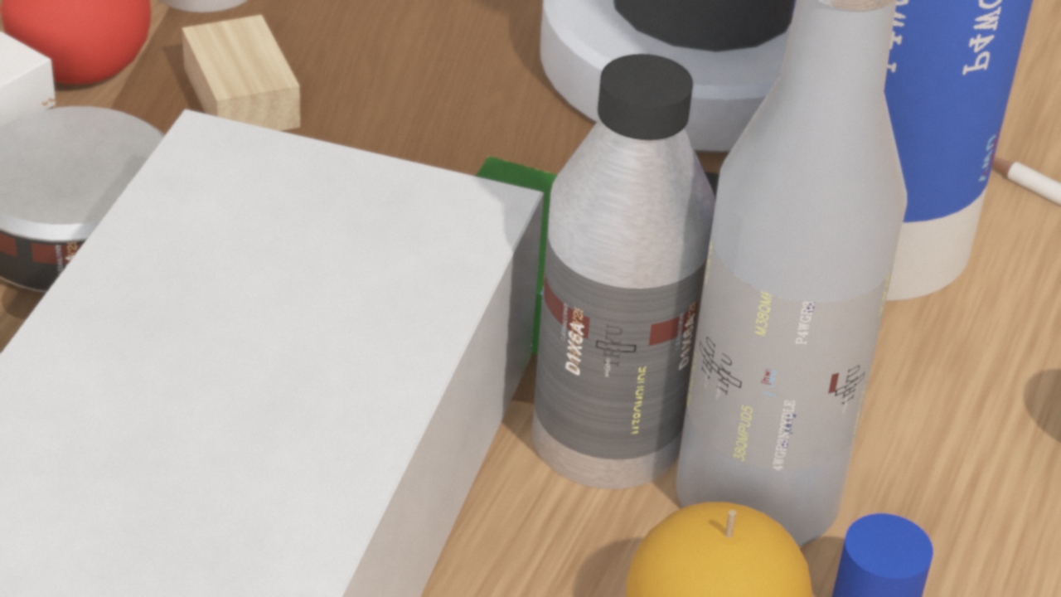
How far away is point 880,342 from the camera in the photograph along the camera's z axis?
0.833m

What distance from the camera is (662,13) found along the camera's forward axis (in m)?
0.913

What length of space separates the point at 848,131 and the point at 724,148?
274 mm

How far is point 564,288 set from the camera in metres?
0.715

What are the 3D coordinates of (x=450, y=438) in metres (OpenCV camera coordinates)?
(-0.027, 0.046, 0.705)

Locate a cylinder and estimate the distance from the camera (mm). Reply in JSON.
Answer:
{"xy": [884, 558], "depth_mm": 705}

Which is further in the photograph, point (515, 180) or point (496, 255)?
point (515, 180)

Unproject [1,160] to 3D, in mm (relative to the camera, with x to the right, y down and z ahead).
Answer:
(-207, -54, 832)

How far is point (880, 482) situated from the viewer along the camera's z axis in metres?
0.774

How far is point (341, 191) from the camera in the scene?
29.71 inches

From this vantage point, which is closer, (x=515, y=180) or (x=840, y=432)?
(x=840, y=432)

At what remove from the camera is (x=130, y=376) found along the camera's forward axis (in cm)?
67.6

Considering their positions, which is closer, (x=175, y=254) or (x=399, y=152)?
(x=175, y=254)

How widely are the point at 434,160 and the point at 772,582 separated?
0.999ft

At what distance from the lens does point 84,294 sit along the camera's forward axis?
70.4 centimetres

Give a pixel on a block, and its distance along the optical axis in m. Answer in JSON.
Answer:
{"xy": [241, 73], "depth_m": 0.909}

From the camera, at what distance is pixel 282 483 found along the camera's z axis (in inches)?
25.34

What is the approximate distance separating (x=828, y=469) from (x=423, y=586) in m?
0.144

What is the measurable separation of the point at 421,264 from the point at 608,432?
8.9 cm
